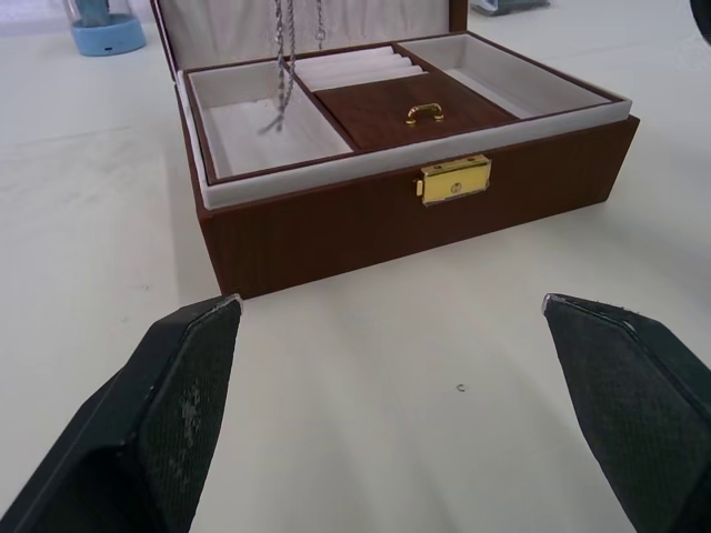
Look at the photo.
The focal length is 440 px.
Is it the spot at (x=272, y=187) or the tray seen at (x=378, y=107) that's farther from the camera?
the tray seen at (x=378, y=107)

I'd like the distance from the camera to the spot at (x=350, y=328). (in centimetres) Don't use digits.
nineteen centimetres

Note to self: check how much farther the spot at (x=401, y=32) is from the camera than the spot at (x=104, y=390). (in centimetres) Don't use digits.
twenty-eight centimetres

